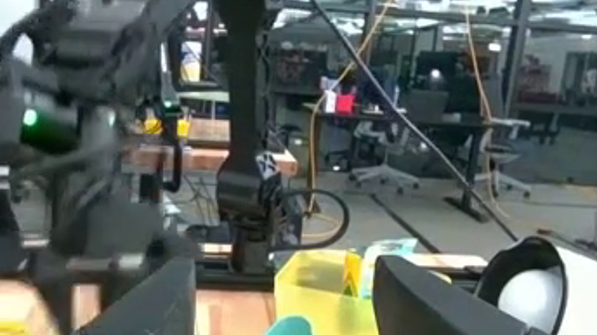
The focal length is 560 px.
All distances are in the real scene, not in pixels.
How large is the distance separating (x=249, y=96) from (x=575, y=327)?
16.59 inches

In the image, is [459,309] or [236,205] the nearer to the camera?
[459,309]

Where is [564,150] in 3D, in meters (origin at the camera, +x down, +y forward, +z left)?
(-0.124, 4.429, -1.976)

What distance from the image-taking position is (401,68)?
13.365ft

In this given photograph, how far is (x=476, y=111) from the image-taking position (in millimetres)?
4181

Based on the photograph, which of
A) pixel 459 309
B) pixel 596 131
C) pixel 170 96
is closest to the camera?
pixel 459 309

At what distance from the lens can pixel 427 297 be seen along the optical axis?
88 millimetres

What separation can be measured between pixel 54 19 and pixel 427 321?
433 mm

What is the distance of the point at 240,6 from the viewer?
632 mm

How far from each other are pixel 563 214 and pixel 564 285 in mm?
4019

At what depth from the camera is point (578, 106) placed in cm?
438.6

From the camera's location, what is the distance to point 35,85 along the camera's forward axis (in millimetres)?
380

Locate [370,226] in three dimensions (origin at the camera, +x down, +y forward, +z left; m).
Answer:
(0.361, 3.486, -0.428)

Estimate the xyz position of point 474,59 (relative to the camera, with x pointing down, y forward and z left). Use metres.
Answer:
(-0.745, 4.102, -1.213)

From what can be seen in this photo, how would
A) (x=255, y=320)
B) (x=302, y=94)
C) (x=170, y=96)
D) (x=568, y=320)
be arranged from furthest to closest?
(x=302, y=94) → (x=170, y=96) → (x=255, y=320) → (x=568, y=320)

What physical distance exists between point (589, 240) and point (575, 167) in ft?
3.276

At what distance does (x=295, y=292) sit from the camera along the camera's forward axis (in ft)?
2.002

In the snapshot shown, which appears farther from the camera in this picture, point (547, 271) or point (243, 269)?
point (243, 269)

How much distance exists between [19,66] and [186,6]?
7.65 inches

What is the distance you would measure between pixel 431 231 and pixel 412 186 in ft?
3.902

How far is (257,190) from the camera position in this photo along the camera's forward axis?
694 millimetres

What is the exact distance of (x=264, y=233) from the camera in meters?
0.733

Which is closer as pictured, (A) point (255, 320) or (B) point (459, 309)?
(B) point (459, 309)
